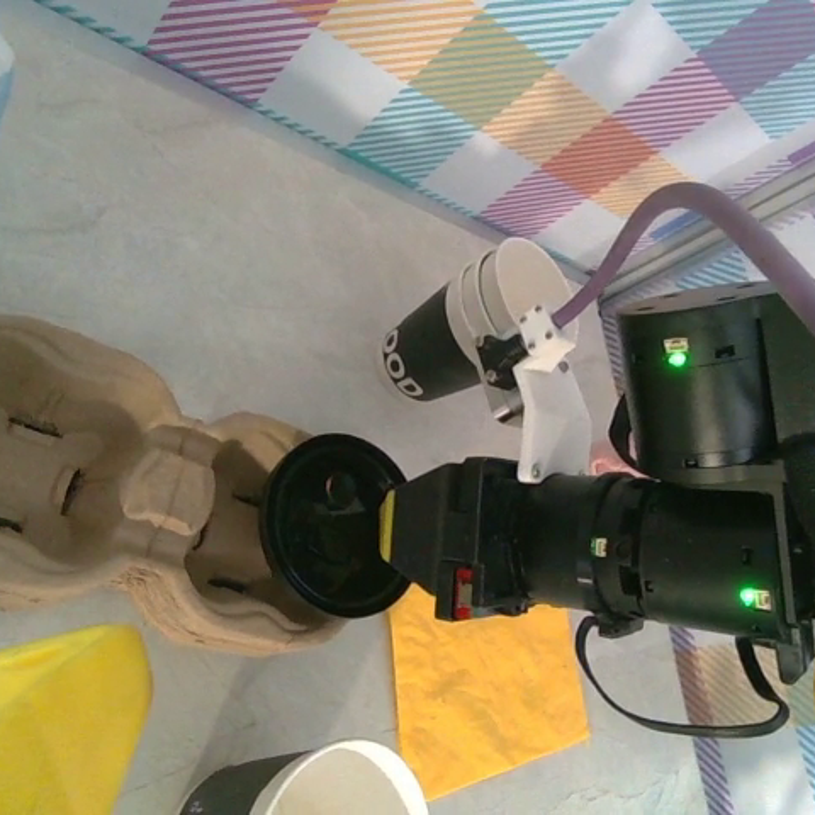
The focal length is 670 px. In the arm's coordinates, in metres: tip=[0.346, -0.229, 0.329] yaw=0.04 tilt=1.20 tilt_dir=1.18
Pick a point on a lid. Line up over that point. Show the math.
Lid: pixel (326, 491)
Where the gripper would land: left of the image
Offset right in the image ≈ 0.094 m
Offset up in the image ≈ 0.119 m
Image right, in the arm's axes = (cos(yaw), sin(yaw)) = (cos(0.04), sin(0.04)) = (0.999, 0.040)
Image up, in the arm's axes = (-sin(yaw), cos(yaw)) = (-0.040, 0.999)
Move = offset right * image right + offset up * image up = 0.094 * (0.999, 0.040) + 0.119 * (-0.040, 0.999) = (0.089, 0.123) m
Goal = tip + move = (0.346, -0.229) + (0.089, 0.123) = (0.435, -0.106) m
Distance to move = sqrt(0.089^2 + 0.123^2) = 0.152 m
Already lined up (within 0.02 m)? 0.152 >= 0.02, so no
